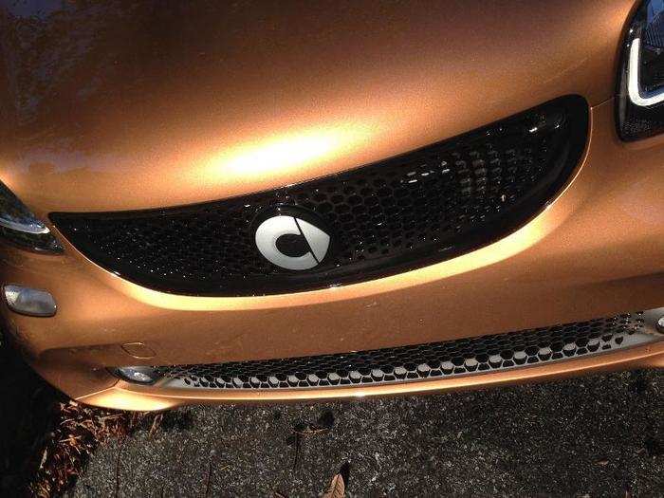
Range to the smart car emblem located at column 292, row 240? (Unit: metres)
1.716 metres
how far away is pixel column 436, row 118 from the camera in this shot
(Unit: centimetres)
158.5 centimetres
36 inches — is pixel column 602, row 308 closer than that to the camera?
no
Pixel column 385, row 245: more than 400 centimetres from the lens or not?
no
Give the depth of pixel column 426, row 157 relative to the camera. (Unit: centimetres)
162.8 centimetres
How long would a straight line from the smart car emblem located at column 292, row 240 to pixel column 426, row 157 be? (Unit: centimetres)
27.6 centimetres
